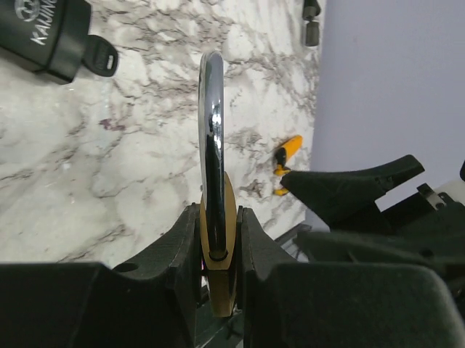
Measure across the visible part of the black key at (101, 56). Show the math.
Actual span ~ 2.6 cm
Edges: (97, 74), (105, 40)
Apparent span = sqrt((105 - 97)**2 + (74 - 40)**2) = 35 px
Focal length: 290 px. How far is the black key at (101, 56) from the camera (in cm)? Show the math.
Depth = focal length * actual span / apparent span = 290 * 2.6 / 35 = 21.5 cm
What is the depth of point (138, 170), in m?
0.271
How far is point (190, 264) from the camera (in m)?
0.084
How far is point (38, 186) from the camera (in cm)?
19.8
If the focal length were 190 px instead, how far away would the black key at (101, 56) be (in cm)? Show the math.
Depth = focal length * actual span / apparent span = 190 * 2.6 / 35 = 14.1 cm
